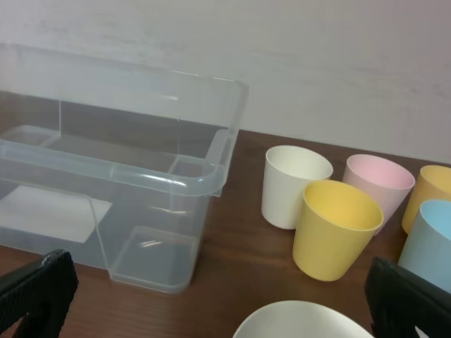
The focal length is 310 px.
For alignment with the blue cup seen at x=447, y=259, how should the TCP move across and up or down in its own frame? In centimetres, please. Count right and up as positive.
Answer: [+20.5, -11.5]
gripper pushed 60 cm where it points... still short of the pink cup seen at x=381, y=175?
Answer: no
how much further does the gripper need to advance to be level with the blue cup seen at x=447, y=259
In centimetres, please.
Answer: 14.0
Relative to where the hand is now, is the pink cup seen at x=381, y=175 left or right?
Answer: right
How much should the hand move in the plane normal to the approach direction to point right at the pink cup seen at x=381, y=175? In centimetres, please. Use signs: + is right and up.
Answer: [+20.7, -9.7]
